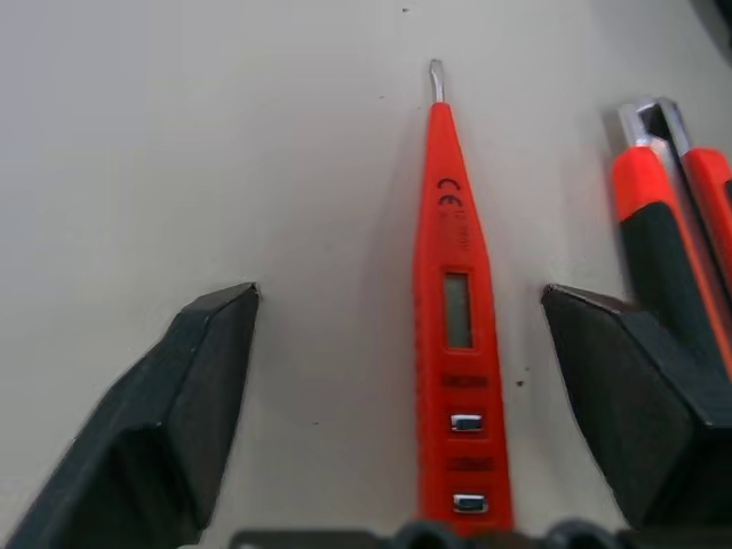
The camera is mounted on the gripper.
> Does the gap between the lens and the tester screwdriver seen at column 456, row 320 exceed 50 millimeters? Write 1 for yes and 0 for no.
1
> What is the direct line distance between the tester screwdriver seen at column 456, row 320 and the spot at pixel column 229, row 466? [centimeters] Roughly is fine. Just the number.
5
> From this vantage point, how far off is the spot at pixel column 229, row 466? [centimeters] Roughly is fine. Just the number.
9
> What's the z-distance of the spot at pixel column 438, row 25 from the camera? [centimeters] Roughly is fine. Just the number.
13
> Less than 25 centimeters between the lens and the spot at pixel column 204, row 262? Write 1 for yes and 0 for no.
1
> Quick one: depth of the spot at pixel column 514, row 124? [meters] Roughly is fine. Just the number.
0.12
